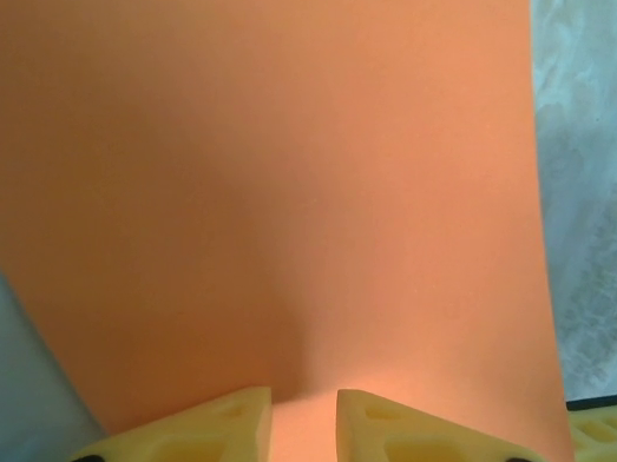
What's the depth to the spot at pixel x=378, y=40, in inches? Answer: 3.4 in.
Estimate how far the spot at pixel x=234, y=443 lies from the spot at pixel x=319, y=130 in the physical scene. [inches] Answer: 2.0 in.
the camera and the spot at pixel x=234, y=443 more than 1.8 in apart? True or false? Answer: True.
